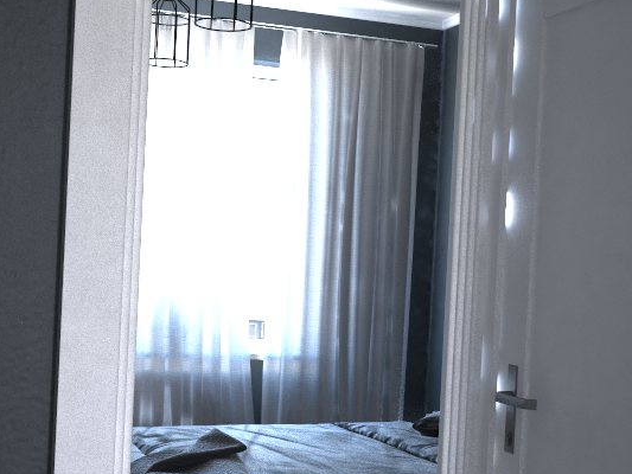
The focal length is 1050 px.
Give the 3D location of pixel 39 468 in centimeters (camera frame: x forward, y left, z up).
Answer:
(137, 36, -30)

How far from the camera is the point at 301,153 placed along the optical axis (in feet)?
20.6

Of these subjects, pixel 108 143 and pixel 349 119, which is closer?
pixel 108 143

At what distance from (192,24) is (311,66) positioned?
755 millimetres

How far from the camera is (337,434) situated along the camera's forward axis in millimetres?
4801

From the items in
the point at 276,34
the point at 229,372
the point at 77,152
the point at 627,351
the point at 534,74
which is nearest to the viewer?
the point at 77,152

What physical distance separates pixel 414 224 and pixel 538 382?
4.44 m

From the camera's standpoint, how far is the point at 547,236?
242 centimetres

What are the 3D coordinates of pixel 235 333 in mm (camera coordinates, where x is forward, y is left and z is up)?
(6104, 470, -564)

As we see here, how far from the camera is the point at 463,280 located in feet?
8.61

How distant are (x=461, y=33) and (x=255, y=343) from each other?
4.22 metres

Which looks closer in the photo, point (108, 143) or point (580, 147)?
point (108, 143)

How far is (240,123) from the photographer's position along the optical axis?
6156 mm

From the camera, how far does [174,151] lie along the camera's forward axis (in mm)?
6063

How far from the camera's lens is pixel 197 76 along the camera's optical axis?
611 cm

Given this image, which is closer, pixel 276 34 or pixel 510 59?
pixel 510 59

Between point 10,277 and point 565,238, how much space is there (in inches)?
54.1

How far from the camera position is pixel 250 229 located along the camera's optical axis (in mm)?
6663

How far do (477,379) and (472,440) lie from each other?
0.15m

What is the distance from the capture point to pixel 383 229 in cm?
647

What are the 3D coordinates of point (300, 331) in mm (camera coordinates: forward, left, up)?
(6322, 93, -569)

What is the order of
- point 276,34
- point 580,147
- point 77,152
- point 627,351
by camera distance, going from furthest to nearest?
1. point 276,34
2. point 580,147
3. point 627,351
4. point 77,152

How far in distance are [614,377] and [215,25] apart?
4441mm
